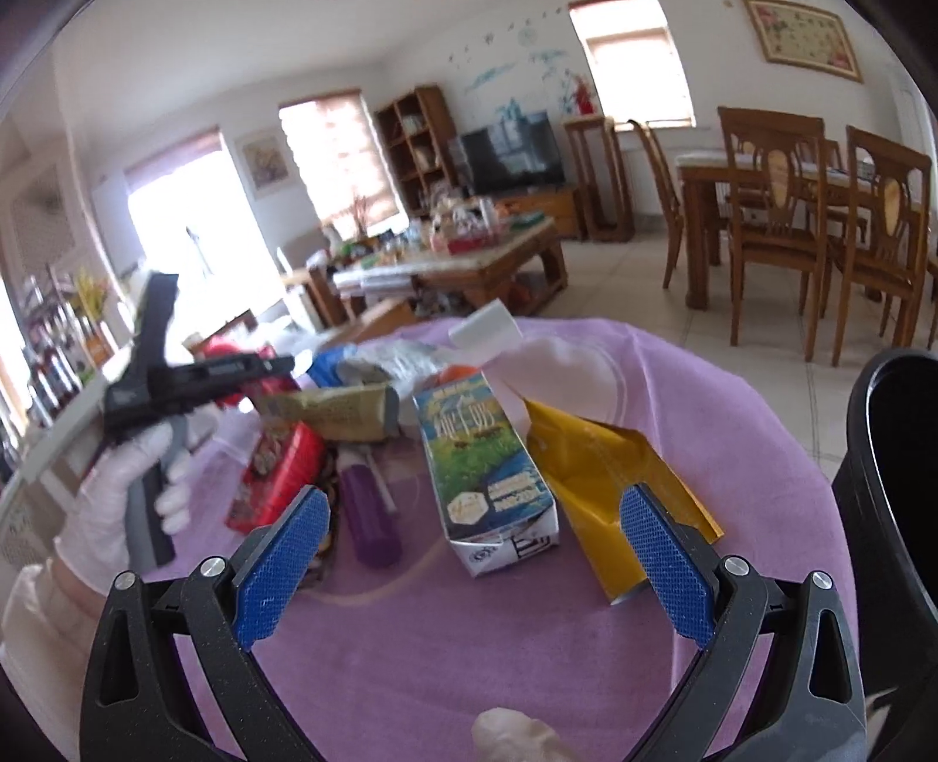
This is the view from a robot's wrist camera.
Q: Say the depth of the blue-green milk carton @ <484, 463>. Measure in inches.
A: The depth is 5.7in.
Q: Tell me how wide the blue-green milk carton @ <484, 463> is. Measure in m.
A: I'd estimate 0.040m.
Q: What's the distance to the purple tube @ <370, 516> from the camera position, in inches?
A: Estimated at 6.4in.
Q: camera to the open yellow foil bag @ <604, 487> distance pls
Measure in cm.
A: I'd estimate 14.3cm.
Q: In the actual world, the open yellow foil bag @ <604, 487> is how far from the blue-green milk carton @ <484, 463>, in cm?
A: approx 5.3cm
